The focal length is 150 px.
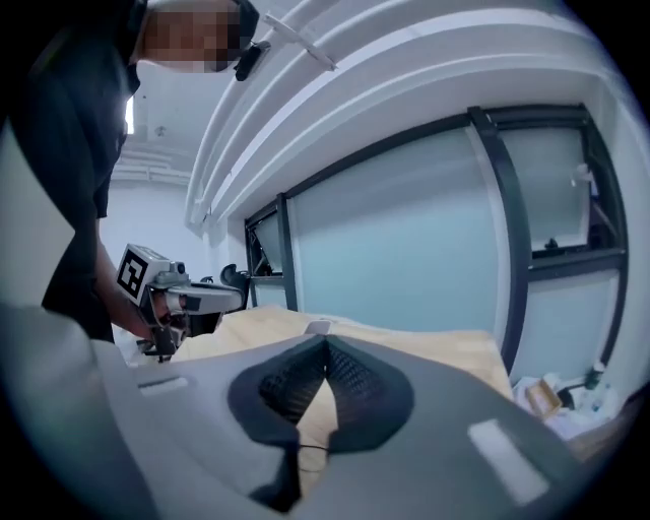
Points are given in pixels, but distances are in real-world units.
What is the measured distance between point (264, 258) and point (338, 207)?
5.024 feet

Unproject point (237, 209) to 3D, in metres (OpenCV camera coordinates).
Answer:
(-1.105, -0.614, 1.706)

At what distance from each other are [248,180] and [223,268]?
97.4 centimetres

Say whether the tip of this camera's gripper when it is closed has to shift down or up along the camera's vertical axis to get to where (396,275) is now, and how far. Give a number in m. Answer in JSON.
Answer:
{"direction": "down", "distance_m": 0.056}

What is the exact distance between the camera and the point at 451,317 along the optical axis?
72.8cm

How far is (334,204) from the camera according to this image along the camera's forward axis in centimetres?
120.6

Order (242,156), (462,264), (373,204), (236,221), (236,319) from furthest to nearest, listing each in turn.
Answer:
(236,221), (242,156), (373,204), (236,319), (462,264)

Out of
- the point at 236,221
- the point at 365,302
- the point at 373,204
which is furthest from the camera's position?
the point at 236,221

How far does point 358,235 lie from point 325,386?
94.9 cm

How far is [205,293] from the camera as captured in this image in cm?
17.6

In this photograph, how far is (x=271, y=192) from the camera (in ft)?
4.759

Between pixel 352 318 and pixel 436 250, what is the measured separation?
2.559 ft

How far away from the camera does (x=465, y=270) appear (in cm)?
67.7

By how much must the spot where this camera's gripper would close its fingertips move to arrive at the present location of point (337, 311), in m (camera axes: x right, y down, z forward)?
(0.107, 0.393, 1.154)

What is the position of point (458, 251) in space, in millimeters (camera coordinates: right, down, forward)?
(740, -42, 698)

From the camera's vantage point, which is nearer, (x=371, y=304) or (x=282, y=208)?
(x=371, y=304)

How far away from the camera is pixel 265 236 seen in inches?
78.42

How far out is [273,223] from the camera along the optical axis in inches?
69.52

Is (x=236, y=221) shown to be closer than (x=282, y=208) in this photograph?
No

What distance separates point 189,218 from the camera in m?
2.058

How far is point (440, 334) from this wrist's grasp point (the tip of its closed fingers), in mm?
591

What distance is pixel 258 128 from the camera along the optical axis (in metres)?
0.822

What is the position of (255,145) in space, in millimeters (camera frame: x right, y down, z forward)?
(-593, -953, 1050)

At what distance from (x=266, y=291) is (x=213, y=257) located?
1.273 metres

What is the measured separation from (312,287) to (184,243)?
102.27 inches

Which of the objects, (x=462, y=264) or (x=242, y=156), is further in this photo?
(x=242, y=156)

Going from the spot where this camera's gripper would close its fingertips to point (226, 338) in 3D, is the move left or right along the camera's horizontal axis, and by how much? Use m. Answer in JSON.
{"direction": "left", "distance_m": 0.455}
